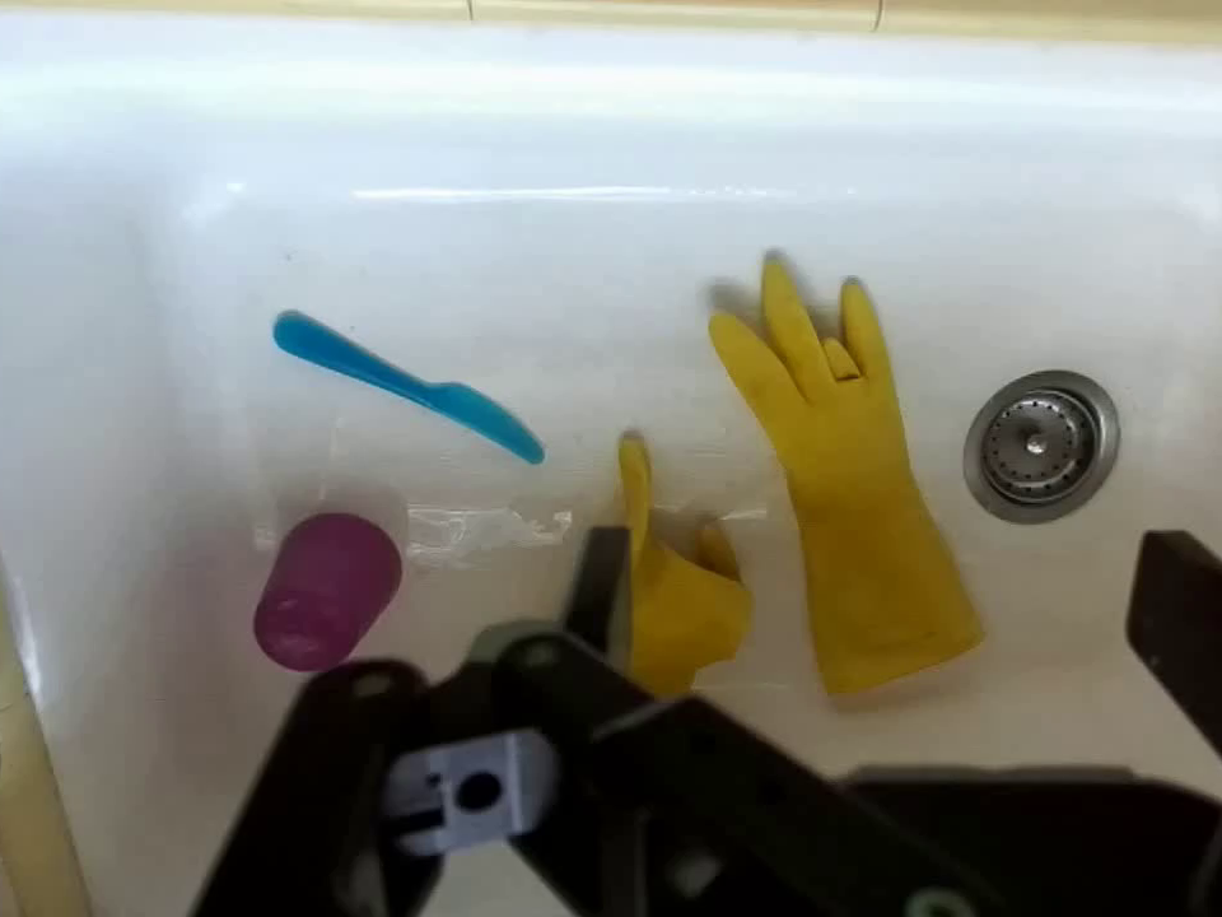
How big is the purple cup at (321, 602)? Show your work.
Physical size ≈ 10.1 cm
Edge pixels: (289, 667), (363, 518)
Size in the image = √((363 - 289)² + (667 - 518)²) = 166 px
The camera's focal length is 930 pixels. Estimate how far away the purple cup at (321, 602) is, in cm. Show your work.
Distance from the camera = focal length · physical size / size in the image = 930 · 10.1 / 166 = 56.6 cm
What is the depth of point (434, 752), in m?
0.11
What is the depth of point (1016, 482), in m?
0.65
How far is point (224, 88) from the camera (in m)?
0.38
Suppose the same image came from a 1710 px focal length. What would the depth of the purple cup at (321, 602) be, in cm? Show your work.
Distance from the camera = focal length · physical size / size in the image = 1710 · 10.1 / 166 = 104.0 cm
